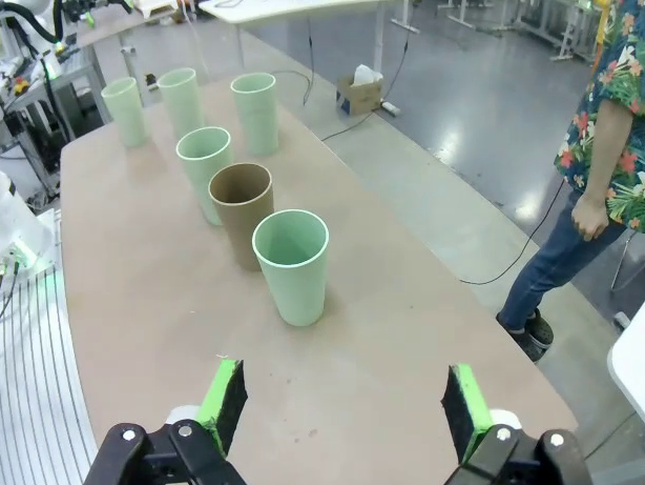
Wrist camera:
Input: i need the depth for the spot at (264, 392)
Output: Approx. 473 mm
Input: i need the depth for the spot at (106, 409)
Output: Approx. 448 mm
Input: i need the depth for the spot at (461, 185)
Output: Approx. 2090 mm
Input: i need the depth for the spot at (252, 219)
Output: Approx. 495 mm
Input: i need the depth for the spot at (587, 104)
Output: Approx. 690 mm
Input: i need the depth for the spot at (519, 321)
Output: Approx. 1329 mm
